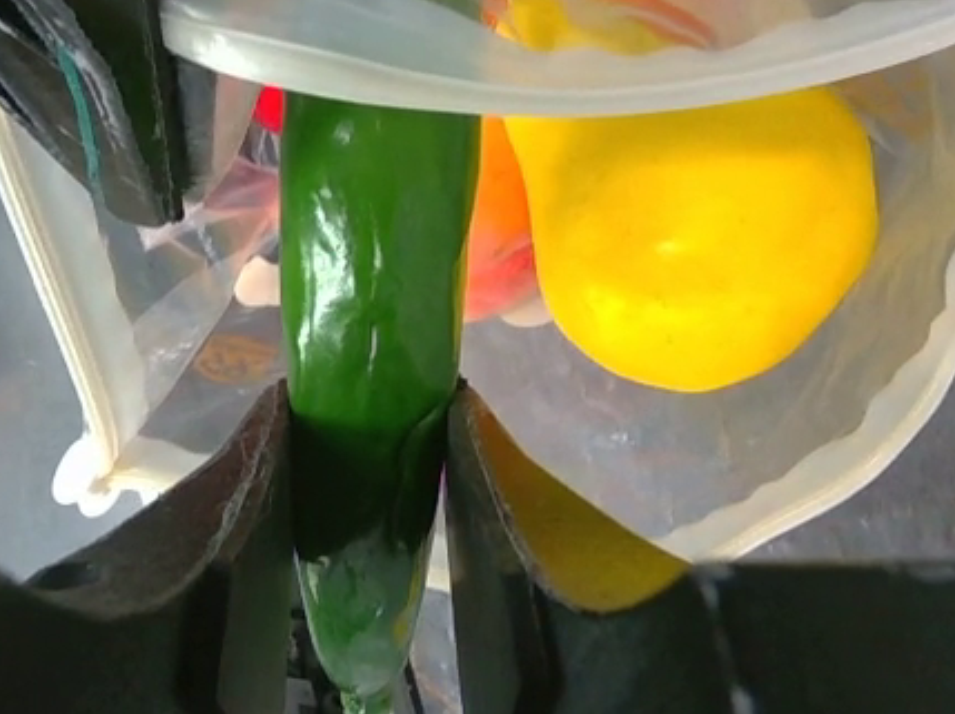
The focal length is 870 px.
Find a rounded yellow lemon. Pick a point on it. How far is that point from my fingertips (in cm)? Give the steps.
Where the fingertips would meet: at (374, 410), depth ~ 14.9 cm
Rounded yellow lemon: at (691, 230), depth ~ 15.4 cm
Forward = object depth - fingertip depth = 15.4 - 14.9 = 0.5 cm
Right of the fingertips ~ 5.6 cm
Down from the fingertips ~ -3.1 cm
Distance = sqrt(forward**2 + right**2 + down**2) = sqrt(0.5**2 + 5.6**2 + (-3.1)**2) = 6.4 cm
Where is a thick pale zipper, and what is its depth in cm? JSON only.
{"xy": [568, 65], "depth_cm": 10.3}
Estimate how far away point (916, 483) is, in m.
0.302
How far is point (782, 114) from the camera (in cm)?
15.4
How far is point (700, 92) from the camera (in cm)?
10.2
